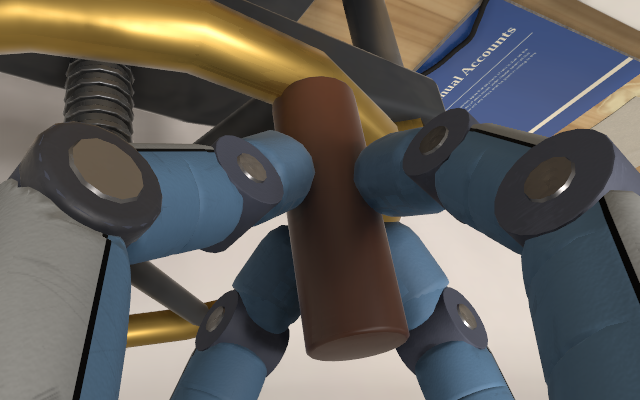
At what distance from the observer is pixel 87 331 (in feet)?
0.19

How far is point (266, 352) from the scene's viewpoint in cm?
13.3

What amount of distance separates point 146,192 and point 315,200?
0.172 feet

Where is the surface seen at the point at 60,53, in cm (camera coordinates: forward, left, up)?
(12.4, 5.6, 3.1)

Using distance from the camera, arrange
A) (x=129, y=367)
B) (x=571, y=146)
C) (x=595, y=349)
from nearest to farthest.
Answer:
(x=595, y=349)
(x=571, y=146)
(x=129, y=367)

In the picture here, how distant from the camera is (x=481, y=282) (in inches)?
30.41

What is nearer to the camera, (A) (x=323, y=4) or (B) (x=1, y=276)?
(B) (x=1, y=276)

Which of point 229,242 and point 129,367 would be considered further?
point 129,367

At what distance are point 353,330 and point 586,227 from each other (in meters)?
0.06

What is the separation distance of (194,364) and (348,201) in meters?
0.05

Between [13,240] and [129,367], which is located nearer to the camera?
[13,240]

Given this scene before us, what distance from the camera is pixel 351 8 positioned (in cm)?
40.9

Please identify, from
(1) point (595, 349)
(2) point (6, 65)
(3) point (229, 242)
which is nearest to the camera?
(1) point (595, 349)

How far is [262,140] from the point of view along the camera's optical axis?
0.12 m

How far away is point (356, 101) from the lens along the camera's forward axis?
159mm

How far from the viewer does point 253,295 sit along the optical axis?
13.3 centimetres

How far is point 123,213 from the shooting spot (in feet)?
0.24

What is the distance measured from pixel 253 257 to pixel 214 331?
19 millimetres

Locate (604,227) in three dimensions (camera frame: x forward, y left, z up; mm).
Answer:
(65, -32, -3)

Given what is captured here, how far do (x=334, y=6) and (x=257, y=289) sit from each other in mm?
507

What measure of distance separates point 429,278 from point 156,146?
7.1 centimetres

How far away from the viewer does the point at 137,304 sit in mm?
516

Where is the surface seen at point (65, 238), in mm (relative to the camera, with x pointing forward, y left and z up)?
(64, 28, -4)
